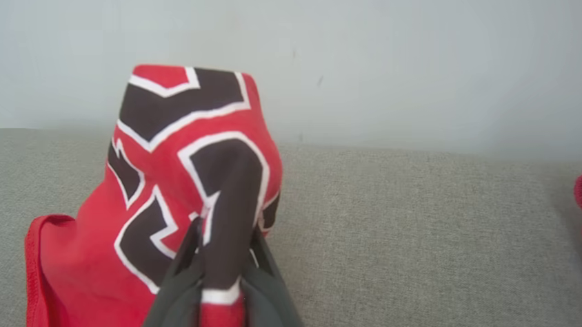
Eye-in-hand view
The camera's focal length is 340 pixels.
Prompt: distance camera the point at (355, 213)
Roughly is fine.
Response: Somewhere near 25cm.

Prompt: Where along the depth axis is the point at (285, 255), counting from the camera? Roughly is fine.
Response: Maybe 22cm.

Prompt: hey which is further back, the point at (543, 181) or the point at (332, 309)
Response: Probably the point at (543, 181).

Prompt: How far into the scene is the point at (9, 67), counting from the camera? Roughly is fine.
Response: That's 49cm.

Prompt: If I drew a straight line from the point at (332, 309) to the point at (543, 181), how long would it be? Roughly is fine.
Response: About 20cm.

